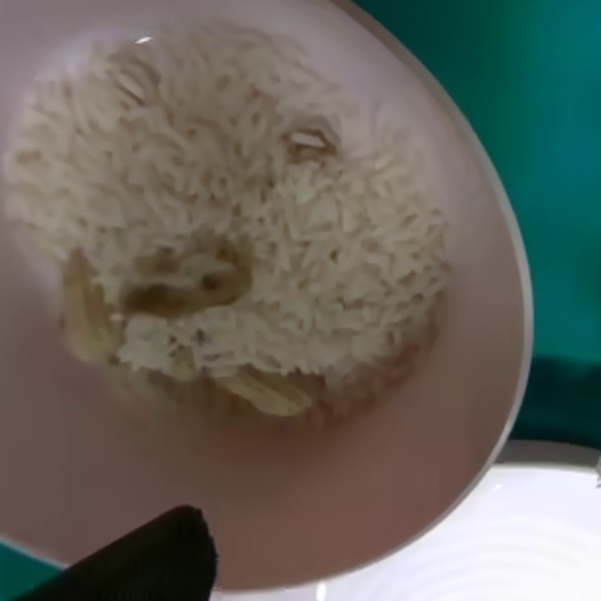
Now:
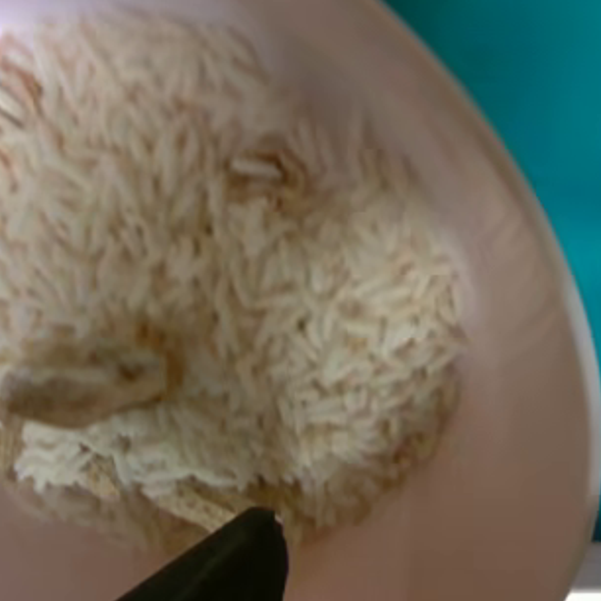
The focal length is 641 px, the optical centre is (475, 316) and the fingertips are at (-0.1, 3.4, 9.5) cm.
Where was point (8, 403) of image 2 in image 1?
[125, 302]
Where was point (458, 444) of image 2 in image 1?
[442, 355]
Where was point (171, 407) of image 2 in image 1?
[239, 310]
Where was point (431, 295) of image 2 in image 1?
[428, 239]
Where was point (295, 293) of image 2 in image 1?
[331, 232]
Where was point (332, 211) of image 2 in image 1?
[360, 174]
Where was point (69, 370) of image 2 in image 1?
[168, 280]
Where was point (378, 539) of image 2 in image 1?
[379, 428]
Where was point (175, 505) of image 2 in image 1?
[235, 385]
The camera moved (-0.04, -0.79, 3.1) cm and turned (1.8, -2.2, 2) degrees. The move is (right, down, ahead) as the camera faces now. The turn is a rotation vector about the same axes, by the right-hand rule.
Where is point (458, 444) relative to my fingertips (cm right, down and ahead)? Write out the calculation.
In image 1: (442, 355)
Lens distortion: small
Without the rotation = (442, 355) rotated by (-1.8, 2.2, -2) degrees = (468, 376)
Shift in y = 376 - 444 = -68 px
Pixels from centre = 376 - 316 = 60 px
Depth = (focal length × move down - pixels from centre × move ahead) / shift = (641 × (-0.79) - 60 × 3.1) / (-68) = (-506.39 - 186) / (-68) = -692.39 / (-68) = 10.2 cm
Right of the camera = (x - centre x) × depth / focal length = (458 - 475) × 10.2 / 641 = -0.3 cm
Down from the camera = (y - centre y) × depth / focal length = (444 - 316) × 10.2 / 641 = 2.0 cm
From the fingertips = (right, down, depth) - fingertips = (-0.3, 2.0, 10.2) - (-0.1, 3.4, 9.5) = (-0.2, -1.4, 0.7) cm
If I closed now, would that point be between the fingertips? maybe
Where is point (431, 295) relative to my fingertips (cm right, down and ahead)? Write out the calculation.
In image 1: (428, 239)
Lens distortion: small
Without the rotation = (428, 239) rotated by (-1.8, 2.2, -2) degrees = (451, 261)
Shift in y = 261 - 295 = -34 px
Pixels from centre = 261 - 316 = -55 px
Depth = (focal length × move down - pixels from centre × move ahead) / shift = (641 × (-0.79) - (-55) × 3.1) / (-34) = (-506.39 - (-170.5)) / (-34) = -335.89 / (-34) = 9.9 cm
Right of the camera = (x - centre x) × depth / focal length = (431 - 475) × 9.9 / 641 = -0.7 cm
Down from the camera = (y - centre y) × depth / focal length = (295 - 316) × 9.9 / 641 = -0.3 cm
From the fingertips = (right, down, depth) - fingertips = (-0.7, -0.3, 9.9) - (-0.1, 3.4, 9.5) = (-0.6, -3.7, 0.4) cm
If I closed now, would that point be between the fingertips? no
